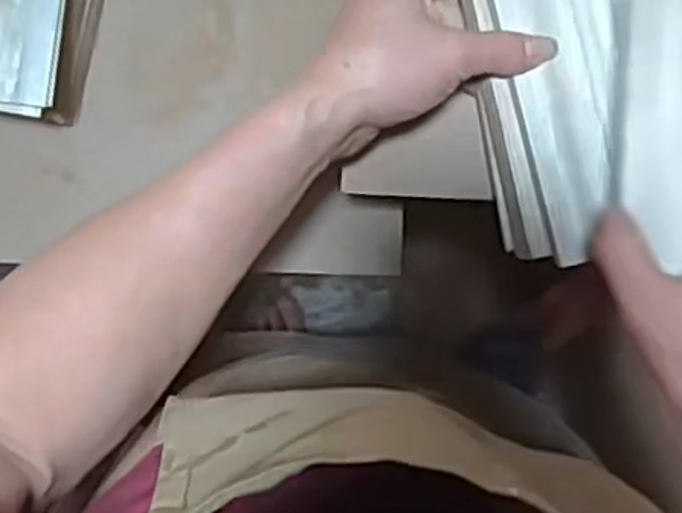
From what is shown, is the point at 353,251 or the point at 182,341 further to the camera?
the point at 353,251

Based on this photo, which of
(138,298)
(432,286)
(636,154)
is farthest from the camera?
(432,286)

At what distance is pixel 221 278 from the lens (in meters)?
0.43

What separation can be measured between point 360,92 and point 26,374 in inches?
8.15

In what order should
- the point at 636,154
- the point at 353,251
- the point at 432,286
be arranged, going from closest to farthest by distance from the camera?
the point at 636,154
the point at 353,251
the point at 432,286

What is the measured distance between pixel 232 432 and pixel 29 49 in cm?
34.3

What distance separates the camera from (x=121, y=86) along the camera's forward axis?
68.8 centimetres

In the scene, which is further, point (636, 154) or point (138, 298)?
point (636, 154)

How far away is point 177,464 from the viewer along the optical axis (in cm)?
33.8

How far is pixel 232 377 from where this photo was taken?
0.66 m

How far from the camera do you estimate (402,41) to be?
17.80 inches

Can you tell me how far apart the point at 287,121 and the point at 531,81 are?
0.15 meters

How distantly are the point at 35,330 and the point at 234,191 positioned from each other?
0.11 metres

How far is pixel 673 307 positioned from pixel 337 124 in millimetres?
180

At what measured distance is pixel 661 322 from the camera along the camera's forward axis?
17.61 inches

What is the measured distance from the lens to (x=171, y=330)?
0.42 m

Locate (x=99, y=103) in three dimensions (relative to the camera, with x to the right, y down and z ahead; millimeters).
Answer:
(-190, -121, 688)

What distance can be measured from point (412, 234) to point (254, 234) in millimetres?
922

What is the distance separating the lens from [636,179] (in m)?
0.49

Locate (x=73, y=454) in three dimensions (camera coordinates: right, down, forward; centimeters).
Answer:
(-11.8, 8.7, 38.8)

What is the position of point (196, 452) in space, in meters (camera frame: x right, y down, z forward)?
(-0.057, 0.076, 0.347)

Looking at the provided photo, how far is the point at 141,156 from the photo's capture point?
2.297 feet
